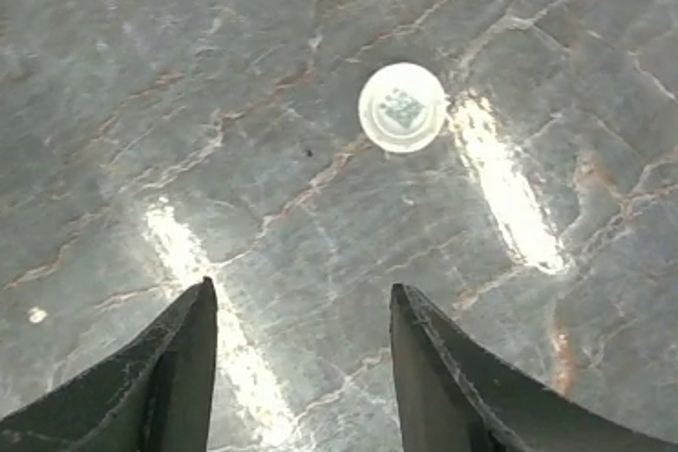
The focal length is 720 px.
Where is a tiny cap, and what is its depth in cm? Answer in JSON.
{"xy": [402, 96], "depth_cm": 26.2}
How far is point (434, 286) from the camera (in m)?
0.27
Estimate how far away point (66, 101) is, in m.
0.28
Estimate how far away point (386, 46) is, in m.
0.26
